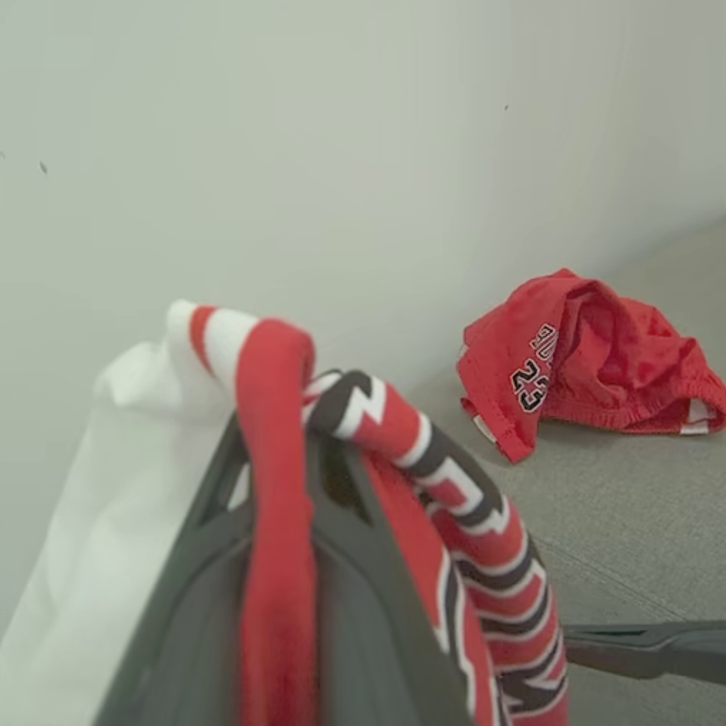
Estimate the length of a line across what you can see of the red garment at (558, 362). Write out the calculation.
True span ≈ 18.5 cm
Endpoints: (461, 377), (697, 341)
Span in the image = √((697 − 461)² + (377 − 341)²) = 239 px
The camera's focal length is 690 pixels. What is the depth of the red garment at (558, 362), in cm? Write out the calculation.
Distance = focal length × true span / span in the image = 690 × 18.5 / 239 = 53.4 cm
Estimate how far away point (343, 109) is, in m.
0.699
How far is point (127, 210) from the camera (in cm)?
59.3
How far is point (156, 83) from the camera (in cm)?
57.3
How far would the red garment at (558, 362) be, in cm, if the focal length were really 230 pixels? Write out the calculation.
Distance = focal length × true span / span in the image = 230 × 18.5 / 239 = 17.8 cm
